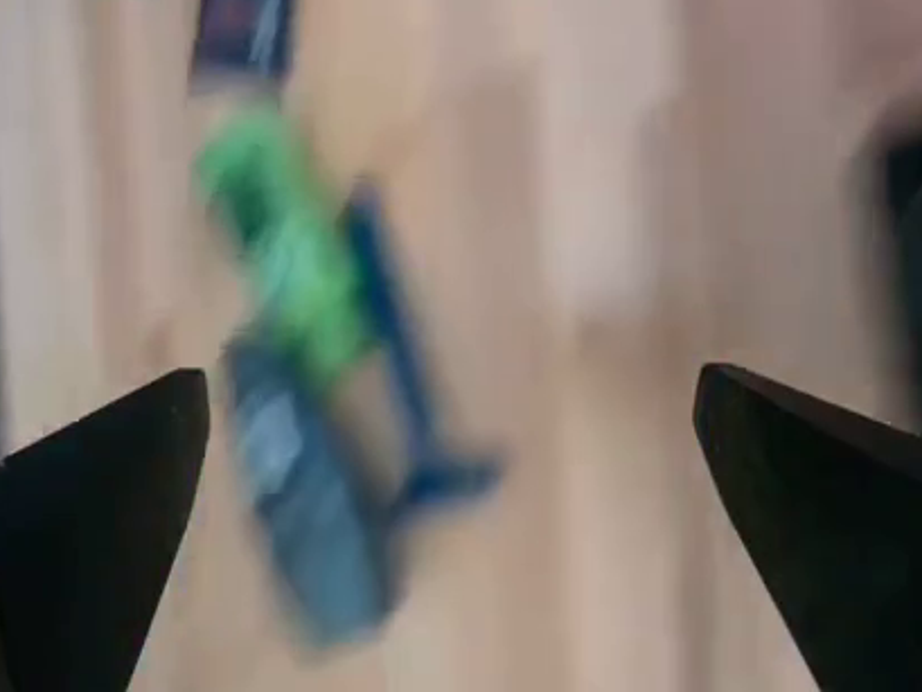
Q1. Compute the lateral displacement of the green bottle near [280, 253] from the center of the fingertips. Tell me briefly.
A1. About 53 mm to the left, I think.

Q2. What advance is still needed to bring the fingertips level with the green bottle near [280, 253]? Tell me briefly.
A2. 151 mm.

